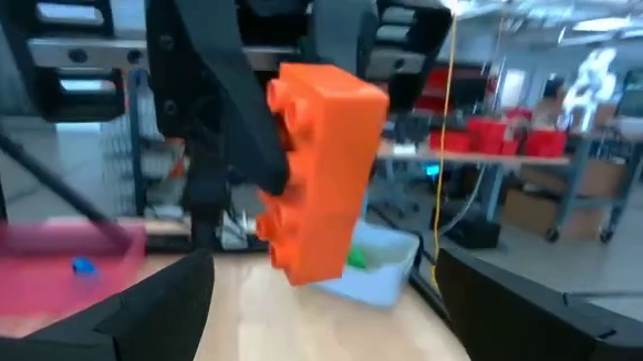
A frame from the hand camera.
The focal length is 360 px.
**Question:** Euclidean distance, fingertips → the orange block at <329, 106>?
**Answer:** Roughly 4.6 cm.

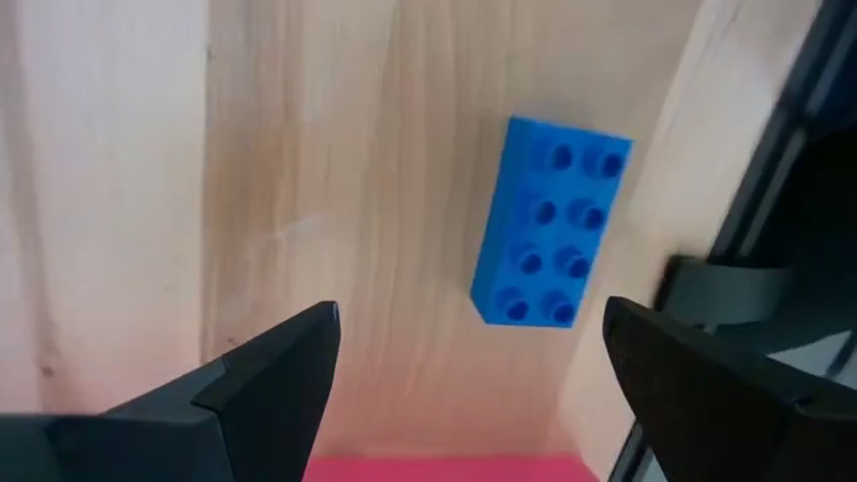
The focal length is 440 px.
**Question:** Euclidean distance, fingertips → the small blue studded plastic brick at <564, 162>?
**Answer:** Roughly 5.2 cm.

